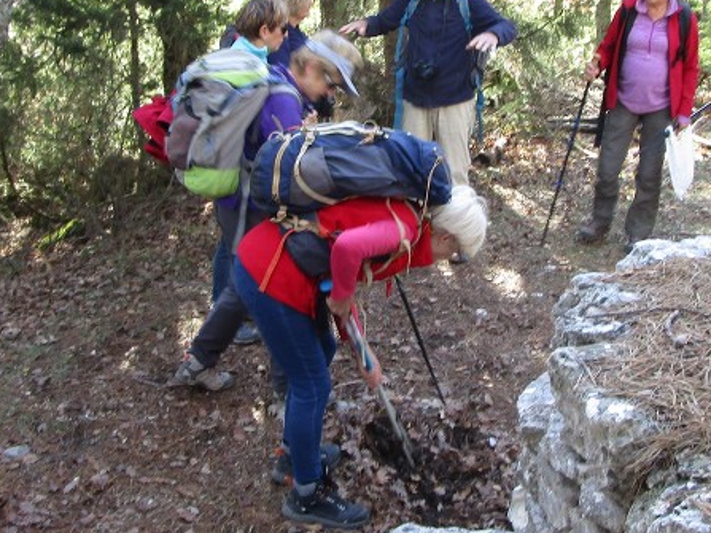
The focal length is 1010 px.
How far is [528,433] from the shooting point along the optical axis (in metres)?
3.96

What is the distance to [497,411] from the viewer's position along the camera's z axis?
6089 millimetres

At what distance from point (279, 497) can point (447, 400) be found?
1267 mm

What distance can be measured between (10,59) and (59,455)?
4.25 meters

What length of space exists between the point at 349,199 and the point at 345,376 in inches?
101

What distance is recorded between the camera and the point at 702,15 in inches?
510

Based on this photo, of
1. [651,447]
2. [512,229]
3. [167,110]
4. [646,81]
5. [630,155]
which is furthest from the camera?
[630,155]

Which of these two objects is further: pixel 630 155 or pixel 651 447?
pixel 630 155

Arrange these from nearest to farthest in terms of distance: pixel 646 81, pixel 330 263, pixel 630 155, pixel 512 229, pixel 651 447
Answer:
pixel 651 447
pixel 330 263
pixel 646 81
pixel 512 229
pixel 630 155

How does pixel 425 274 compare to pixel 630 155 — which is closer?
pixel 425 274

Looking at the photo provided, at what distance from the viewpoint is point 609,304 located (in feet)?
12.6

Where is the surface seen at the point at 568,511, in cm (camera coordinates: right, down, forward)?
(69, 78, 339)

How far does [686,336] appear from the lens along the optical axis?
11.1ft

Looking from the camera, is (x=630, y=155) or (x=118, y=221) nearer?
(x=118, y=221)

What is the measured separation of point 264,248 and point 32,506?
220 cm

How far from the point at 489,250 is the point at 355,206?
13.6 feet

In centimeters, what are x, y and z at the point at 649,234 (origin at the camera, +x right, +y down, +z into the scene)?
(216, -24, 741)

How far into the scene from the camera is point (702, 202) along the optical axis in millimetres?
8658

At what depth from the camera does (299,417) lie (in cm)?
480

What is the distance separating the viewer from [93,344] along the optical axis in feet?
22.5

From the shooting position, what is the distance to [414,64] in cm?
690

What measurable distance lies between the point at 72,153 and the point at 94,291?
2.03 meters

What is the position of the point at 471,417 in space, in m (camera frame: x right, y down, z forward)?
(0.68, 0.86, 6.02)
